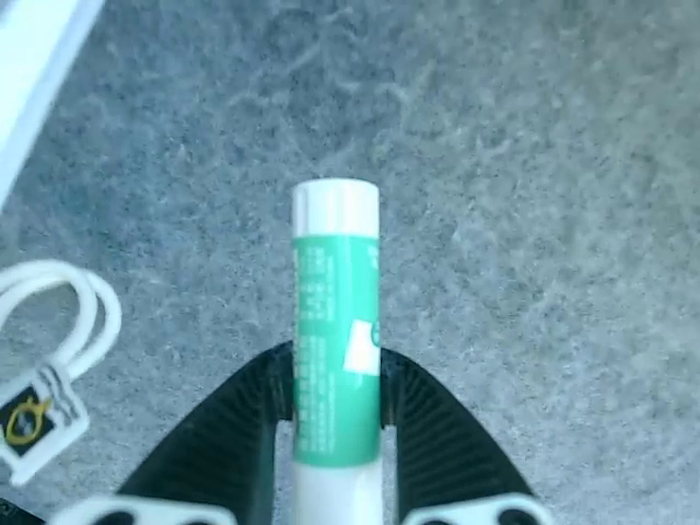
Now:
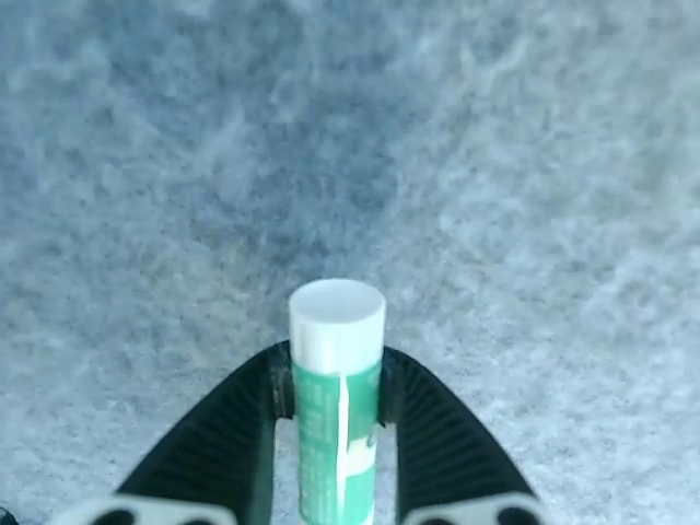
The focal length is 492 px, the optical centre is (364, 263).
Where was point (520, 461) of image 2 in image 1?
hidden
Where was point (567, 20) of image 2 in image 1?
[531, 136]
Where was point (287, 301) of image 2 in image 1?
hidden
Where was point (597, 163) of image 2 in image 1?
[539, 219]
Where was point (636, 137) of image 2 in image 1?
[560, 207]
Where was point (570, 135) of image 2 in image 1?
[526, 199]
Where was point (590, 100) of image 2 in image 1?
[538, 181]
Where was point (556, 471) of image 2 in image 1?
hidden
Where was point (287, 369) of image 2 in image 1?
on the gripper
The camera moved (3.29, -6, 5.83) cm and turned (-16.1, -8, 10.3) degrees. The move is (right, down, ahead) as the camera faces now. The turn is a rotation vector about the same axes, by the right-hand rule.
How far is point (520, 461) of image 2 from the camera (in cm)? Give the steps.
Same point in image 1: hidden, so can't triangulate
Depth ≈ 18.4 cm
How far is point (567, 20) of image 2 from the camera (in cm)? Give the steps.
Same point in image 1: (531, 136)
Lens distortion: small
With the camera's turn undone = (531, 136) rotated by (16.1, 8, -10.3) degrees = (597, -84)
Disparity in y = -84 - 20 = -104 px
Pixels from centre = -84 - 263 = -347 px
Depth = (focal length × move down - pixels from centre × move ahead) / disparity = (492 × (-6) - (-347) × 5.83) / (-104) = (-2952 - (-2023.01)) / (-104) = -928.99 / (-104) = 8.9 cm
